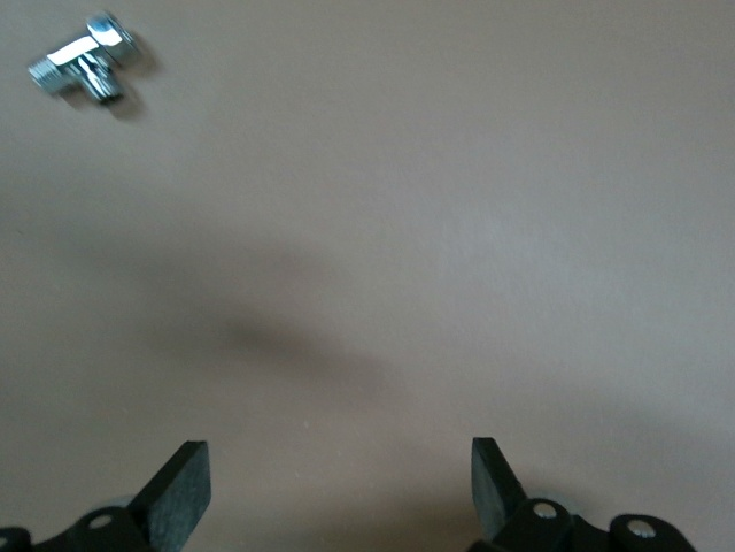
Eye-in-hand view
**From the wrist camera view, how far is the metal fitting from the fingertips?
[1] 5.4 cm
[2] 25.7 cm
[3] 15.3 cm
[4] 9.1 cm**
[2] 25.7 cm

